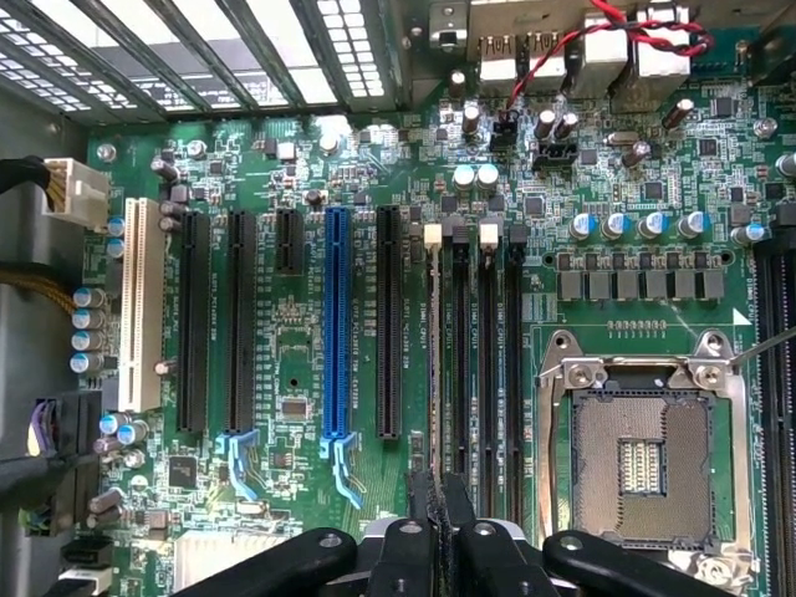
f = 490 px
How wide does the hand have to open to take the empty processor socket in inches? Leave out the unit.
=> 1.9
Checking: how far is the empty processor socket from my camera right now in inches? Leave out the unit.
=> 7.2
